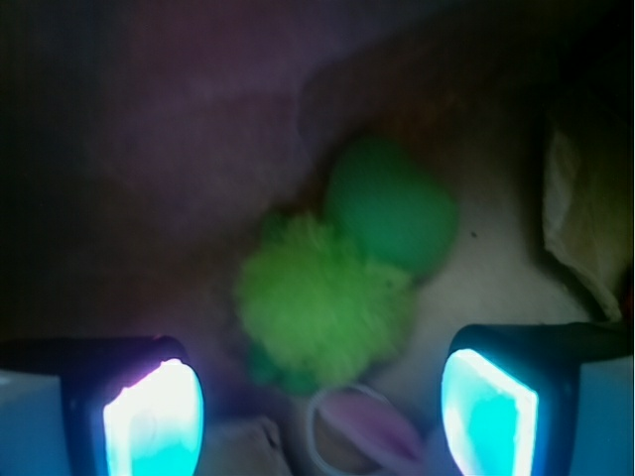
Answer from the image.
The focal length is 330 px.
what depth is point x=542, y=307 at In this image, the depth of point x=542, y=307 is roughly 8.5 centimeters.
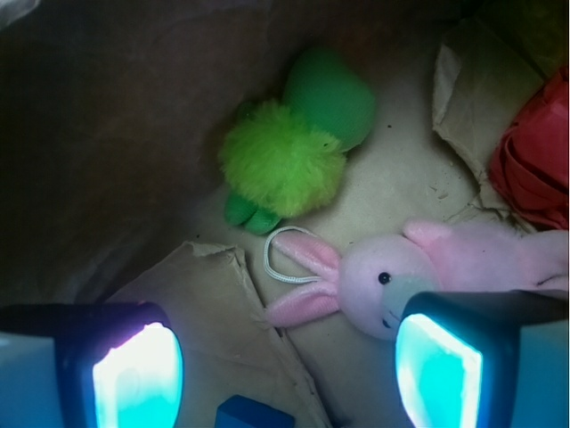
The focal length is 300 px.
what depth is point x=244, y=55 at In this image, the depth of point x=244, y=55 is roughly 9.3 centimeters.
